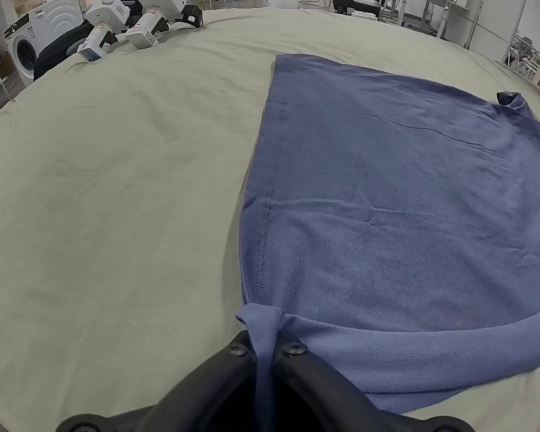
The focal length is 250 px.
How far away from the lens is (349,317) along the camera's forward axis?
129 millimetres

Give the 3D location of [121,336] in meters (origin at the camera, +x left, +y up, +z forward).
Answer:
(0.089, -0.072, 0.122)

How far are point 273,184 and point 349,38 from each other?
513mm

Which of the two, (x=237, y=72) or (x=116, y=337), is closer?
(x=116, y=337)

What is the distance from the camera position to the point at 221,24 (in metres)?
0.549

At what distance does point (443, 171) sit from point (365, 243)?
136 mm

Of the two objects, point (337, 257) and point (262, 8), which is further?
point (262, 8)

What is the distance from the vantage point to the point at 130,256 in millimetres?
154

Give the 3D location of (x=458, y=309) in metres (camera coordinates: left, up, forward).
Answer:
(-0.124, -0.060, 0.127)

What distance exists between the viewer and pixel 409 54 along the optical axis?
449 millimetres

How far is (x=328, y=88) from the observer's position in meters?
0.289

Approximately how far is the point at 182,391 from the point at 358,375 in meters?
0.091

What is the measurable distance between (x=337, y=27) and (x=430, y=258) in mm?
677

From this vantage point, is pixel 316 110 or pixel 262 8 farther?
pixel 262 8

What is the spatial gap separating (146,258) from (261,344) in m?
0.101

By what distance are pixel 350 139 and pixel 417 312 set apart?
0.164 m

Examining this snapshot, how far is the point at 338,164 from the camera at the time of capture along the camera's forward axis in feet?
0.674

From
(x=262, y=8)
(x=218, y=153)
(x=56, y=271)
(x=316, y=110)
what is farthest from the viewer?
(x=262, y=8)

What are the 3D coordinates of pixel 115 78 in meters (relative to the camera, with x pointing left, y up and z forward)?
(0.274, 0.249, 0.352)

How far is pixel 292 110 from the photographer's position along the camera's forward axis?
0.833ft

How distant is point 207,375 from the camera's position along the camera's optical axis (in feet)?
0.230

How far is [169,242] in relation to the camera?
16.1 centimetres

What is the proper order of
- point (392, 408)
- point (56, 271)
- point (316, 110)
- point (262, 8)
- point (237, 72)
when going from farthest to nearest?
point (262, 8), point (237, 72), point (316, 110), point (56, 271), point (392, 408)
